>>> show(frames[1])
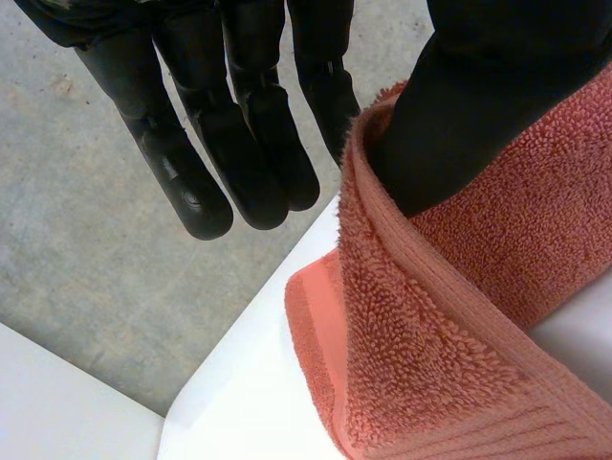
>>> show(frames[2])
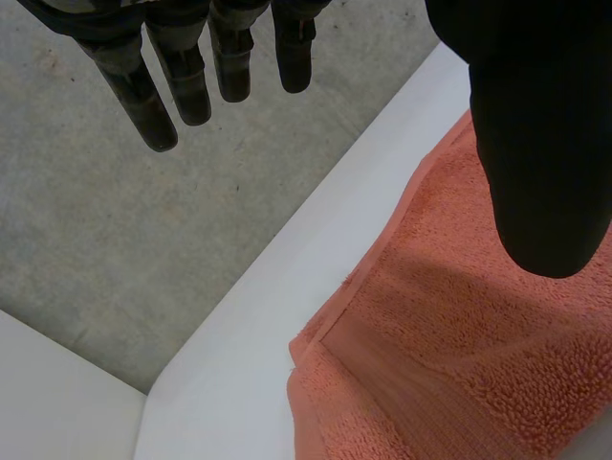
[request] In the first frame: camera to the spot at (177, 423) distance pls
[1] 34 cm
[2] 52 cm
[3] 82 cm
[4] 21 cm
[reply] [2] 52 cm
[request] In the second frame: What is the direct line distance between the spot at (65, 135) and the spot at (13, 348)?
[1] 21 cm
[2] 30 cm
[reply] [2] 30 cm
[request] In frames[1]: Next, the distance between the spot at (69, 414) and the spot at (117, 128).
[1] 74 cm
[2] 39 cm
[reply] [2] 39 cm
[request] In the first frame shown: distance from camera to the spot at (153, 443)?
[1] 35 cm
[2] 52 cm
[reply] [2] 52 cm
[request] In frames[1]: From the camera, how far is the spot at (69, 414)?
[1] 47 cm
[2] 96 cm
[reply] [1] 47 cm
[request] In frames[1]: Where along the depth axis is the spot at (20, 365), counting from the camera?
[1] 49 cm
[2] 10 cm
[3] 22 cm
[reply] [1] 49 cm
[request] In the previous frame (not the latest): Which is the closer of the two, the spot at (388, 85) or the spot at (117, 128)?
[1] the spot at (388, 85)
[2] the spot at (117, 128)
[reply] [2] the spot at (117, 128)
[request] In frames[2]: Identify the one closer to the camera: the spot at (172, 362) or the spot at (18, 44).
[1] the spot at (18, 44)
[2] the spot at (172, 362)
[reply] [1] the spot at (18, 44)
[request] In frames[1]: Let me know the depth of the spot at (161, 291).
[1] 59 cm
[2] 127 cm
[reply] [1] 59 cm
